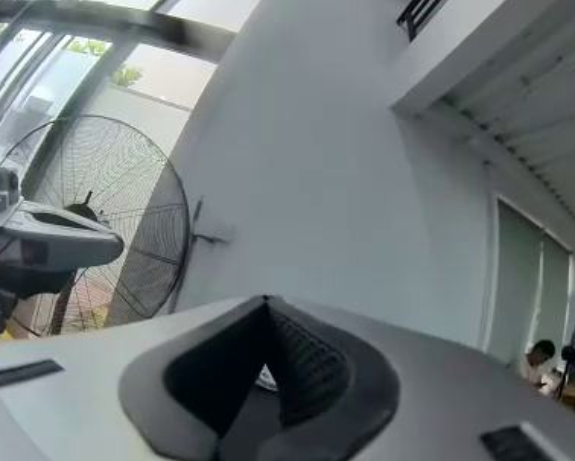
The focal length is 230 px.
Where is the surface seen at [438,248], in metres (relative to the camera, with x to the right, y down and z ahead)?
(0.979, 0.147, 1.379)

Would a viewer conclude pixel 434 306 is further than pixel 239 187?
Yes

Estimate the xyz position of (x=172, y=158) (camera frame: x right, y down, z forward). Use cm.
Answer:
(-54.9, -32.8, 97.7)

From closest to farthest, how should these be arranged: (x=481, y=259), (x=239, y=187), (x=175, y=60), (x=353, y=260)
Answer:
1. (x=239, y=187)
2. (x=353, y=260)
3. (x=175, y=60)
4. (x=481, y=259)

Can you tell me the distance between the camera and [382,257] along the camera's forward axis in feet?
4.08

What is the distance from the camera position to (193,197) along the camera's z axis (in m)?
0.99

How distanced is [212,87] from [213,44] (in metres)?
0.69

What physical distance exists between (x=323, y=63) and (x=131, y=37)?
1.59 meters

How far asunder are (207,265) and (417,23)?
2.49m

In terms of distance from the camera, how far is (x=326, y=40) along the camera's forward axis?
1323 millimetres

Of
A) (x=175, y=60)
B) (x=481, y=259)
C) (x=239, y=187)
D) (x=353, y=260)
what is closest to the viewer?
(x=239, y=187)

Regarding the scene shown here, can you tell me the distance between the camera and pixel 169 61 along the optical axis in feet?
4.33

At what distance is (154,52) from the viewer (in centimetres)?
128.9

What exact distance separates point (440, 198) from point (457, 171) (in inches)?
14.00

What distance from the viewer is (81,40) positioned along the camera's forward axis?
1091mm

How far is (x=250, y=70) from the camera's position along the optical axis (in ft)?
3.72

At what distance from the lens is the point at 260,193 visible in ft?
3.56

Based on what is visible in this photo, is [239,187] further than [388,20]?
No

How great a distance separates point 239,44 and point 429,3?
1747 mm

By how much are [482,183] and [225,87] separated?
2143 mm

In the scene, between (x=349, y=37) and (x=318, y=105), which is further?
(x=349, y=37)

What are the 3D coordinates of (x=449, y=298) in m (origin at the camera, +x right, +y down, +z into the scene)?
(1.062, 0.484, 1.372)

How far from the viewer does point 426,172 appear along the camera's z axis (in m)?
1.42
